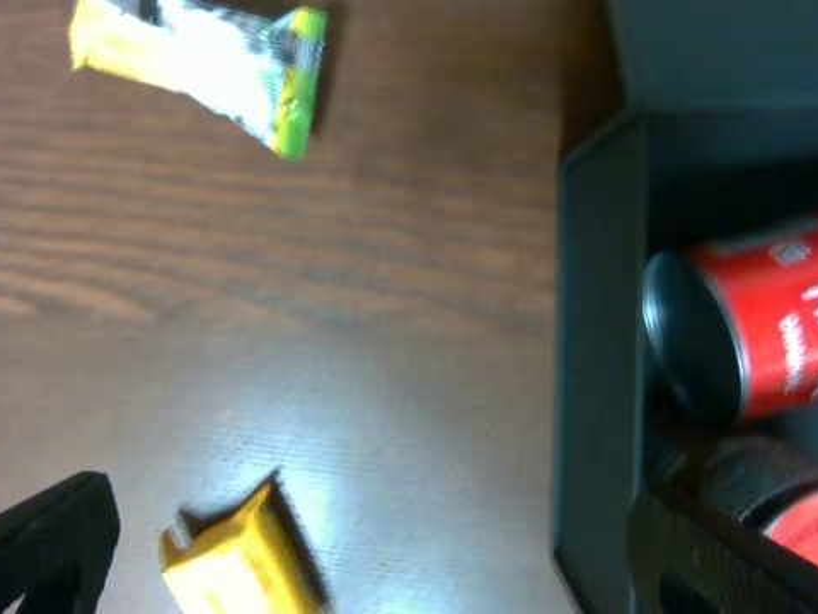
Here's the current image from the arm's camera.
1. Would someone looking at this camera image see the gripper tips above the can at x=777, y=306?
no
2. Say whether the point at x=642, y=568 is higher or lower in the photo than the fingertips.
lower
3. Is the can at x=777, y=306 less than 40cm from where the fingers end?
yes
